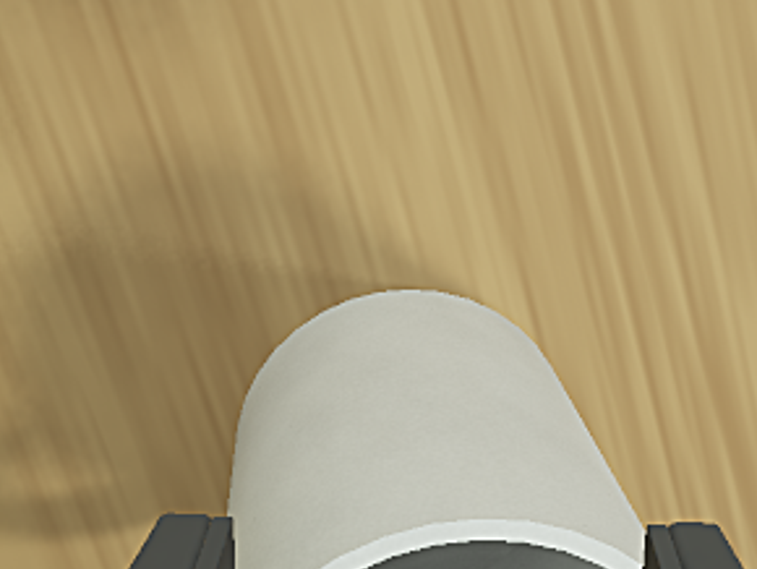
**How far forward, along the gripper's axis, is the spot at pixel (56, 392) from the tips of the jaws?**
4.7 inches along the approach axis.

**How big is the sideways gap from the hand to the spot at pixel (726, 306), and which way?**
Estimate: 2.4 inches to the right.

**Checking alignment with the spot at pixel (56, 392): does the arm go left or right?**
From what I can see, left.

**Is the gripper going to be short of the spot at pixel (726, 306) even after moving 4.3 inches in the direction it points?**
Yes.

